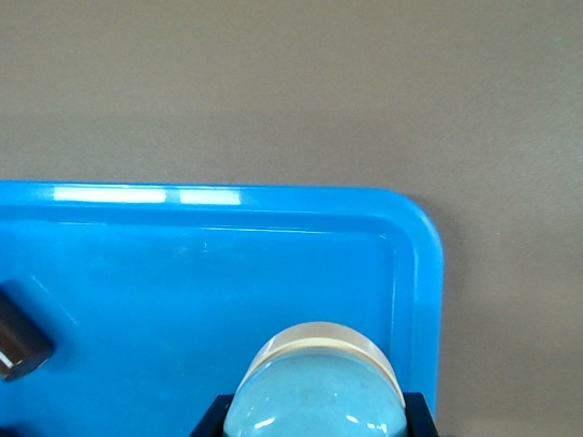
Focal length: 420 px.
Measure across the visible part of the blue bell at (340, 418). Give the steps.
True size ≈ 5.5 cm
Edge pixels: (226, 418), (406, 418)
Size in the image = 406 − 226 = 180 px
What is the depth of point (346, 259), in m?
0.24
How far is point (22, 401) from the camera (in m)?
0.28
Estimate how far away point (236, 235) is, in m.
0.24
